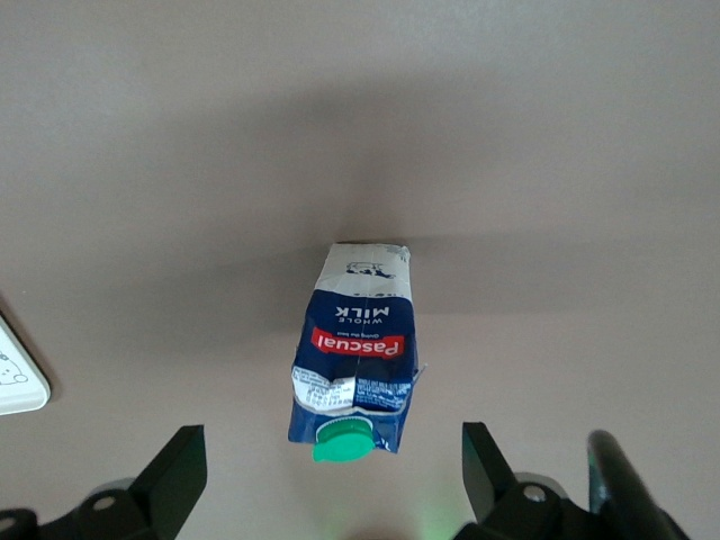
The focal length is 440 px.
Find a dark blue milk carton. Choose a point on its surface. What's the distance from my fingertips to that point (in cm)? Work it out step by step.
Where the fingertips would meet: at (334, 430), depth ≈ 16.4 cm
Dark blue milk carton: at (356, 371), depth ≈ 23.6 cm
Ahead = object depth - fingertip depth = 23.6 - 16.4 = 7.2 cm
Right of the fingertips ≈ 0.7 cm
Down from the fingertips ≈ -0.5 cm
Distance = √(ahead² + right² + down²) = √(7.2² + 0.7² + (-0.5)²) = 7.3 cm
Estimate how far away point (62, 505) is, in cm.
65.4
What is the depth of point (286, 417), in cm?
52.3
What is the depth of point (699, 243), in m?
0.377
